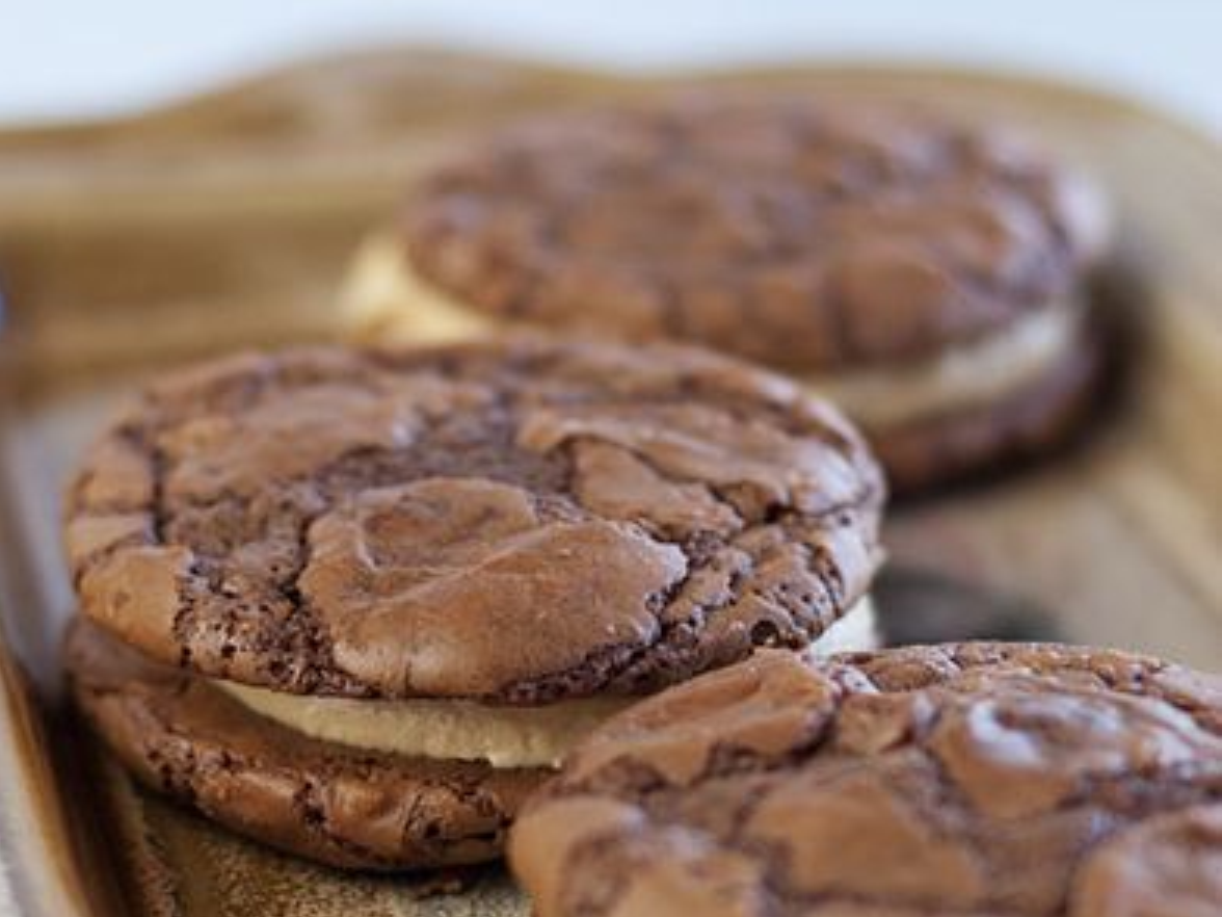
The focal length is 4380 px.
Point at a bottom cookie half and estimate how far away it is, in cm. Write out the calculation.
Location: (288, 771)
Edge pixels: (70, 678), (500, 846)
Apparent span = sqrt((500 - 70)**2 + (846 - 678)**2) = 462 px
True span ~ 3.9 cm
Depth = focal length * true span / apparent span = 4380 * 3.9 / 462 = 37.0 cm
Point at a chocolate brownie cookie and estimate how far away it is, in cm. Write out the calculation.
Location: (441, 569)
Edge pixels: (73, 650), (877, 475)
Apparent span = sqrt((877 - 73)**2 + (650 - 475)**2) = 823 px
True span ~ 7.0 cm
Depth = focal length * true span / apparent span = 4380 * 7.0 / 823 = 37.3 cm
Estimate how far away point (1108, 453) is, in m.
0.454
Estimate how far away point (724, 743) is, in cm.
33.8
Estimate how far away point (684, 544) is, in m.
0.371
